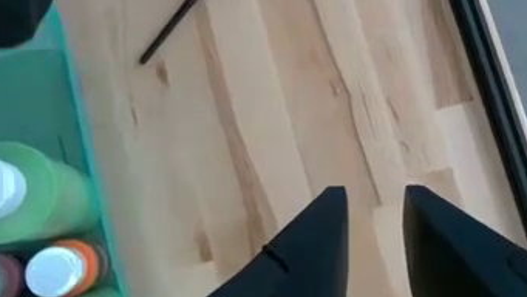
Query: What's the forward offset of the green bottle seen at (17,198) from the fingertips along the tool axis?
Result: 105 mm more.
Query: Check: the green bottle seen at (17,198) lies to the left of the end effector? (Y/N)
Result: Y.
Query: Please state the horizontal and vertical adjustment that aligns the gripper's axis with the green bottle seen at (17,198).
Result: Move the gripper 157 mm to the left and 55 mm down.
